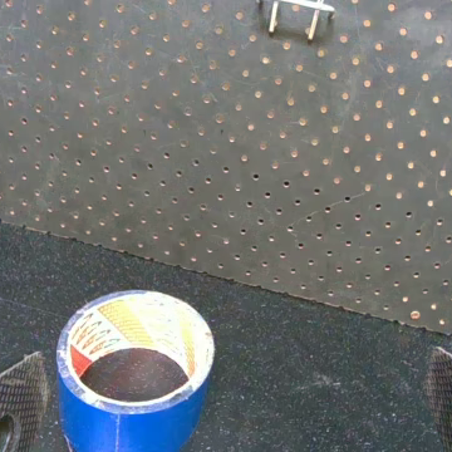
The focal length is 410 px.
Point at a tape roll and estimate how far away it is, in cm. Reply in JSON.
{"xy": [137, 319], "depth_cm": 27.4}
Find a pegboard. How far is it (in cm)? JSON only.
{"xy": [383, 170], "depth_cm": 31.8}
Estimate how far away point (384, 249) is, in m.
0.345
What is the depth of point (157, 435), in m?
0.208
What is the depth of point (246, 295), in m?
0.368
